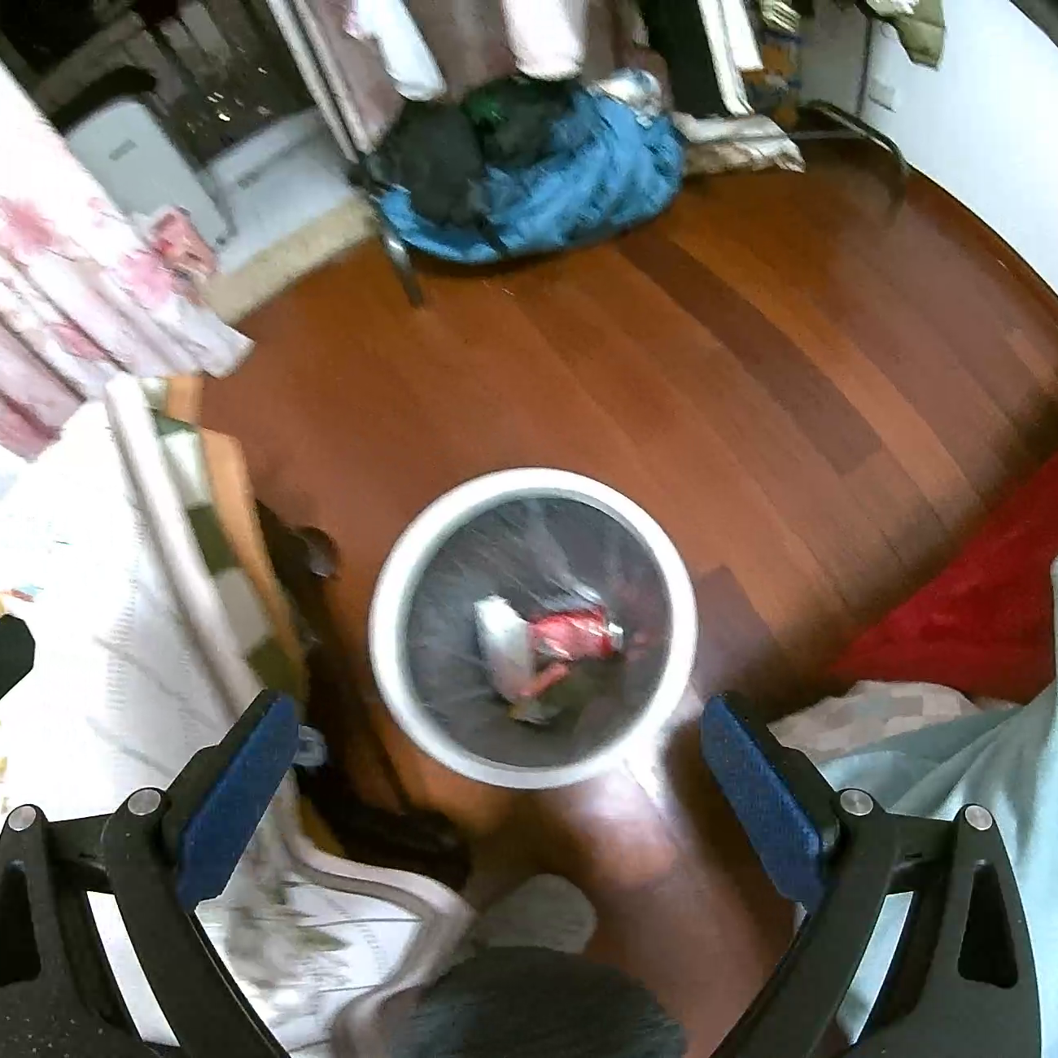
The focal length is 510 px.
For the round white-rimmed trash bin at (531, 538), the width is 25.2 cm.
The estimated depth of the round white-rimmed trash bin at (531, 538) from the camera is 48.3 cm.
